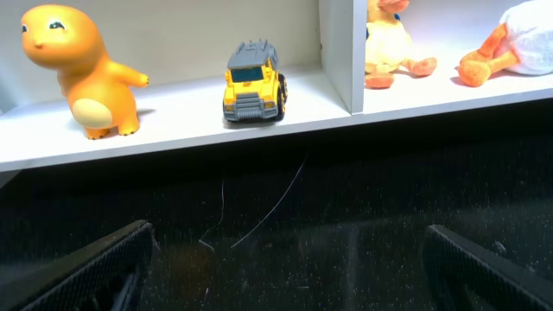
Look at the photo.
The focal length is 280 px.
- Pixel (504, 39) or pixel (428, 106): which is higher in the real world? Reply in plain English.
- It's pixel (504, 39).
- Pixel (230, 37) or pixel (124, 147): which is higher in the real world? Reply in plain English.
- Pixel (230, 37) is higher.
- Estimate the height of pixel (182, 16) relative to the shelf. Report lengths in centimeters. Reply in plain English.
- Its height is 9.5 centimetres.
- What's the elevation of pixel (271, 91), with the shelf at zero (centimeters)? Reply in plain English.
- It's 3.8 centimetres up.
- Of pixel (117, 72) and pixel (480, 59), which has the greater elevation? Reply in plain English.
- It's pixel (117, 72).
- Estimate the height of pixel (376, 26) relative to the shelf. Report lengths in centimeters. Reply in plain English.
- It's 6.2 centimetres up.
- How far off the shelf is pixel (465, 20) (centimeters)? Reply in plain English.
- Its height is 4.2 centimetres.
